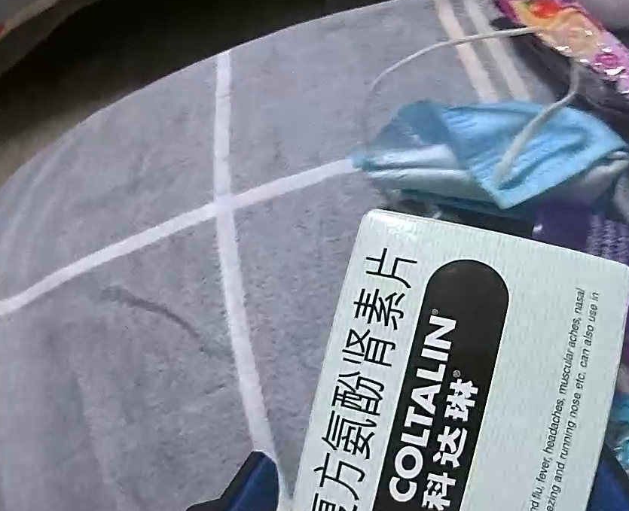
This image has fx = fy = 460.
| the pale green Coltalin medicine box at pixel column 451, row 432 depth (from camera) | 9.5 cm |
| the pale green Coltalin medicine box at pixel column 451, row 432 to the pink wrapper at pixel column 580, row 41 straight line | 17.8 cm |
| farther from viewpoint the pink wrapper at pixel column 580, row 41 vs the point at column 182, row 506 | The pink wrapper at pixel column 580, row 41 |
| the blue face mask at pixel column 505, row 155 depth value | 13.2 cm |
